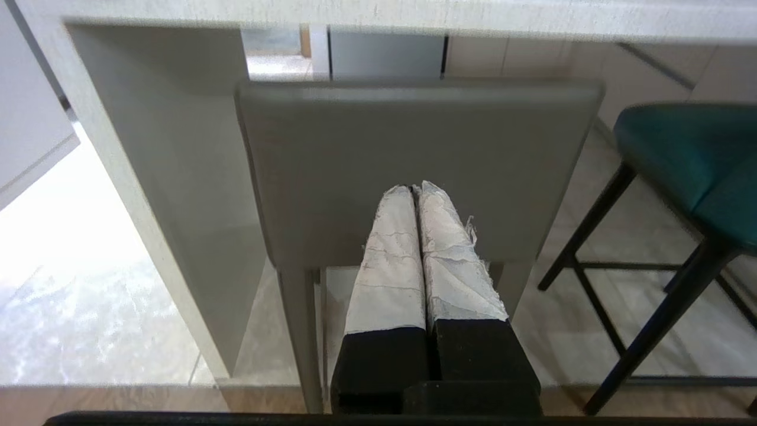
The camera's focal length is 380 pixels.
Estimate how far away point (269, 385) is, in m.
0.913
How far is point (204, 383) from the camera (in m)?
0.905
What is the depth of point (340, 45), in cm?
200.6
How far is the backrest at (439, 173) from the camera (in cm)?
41.6
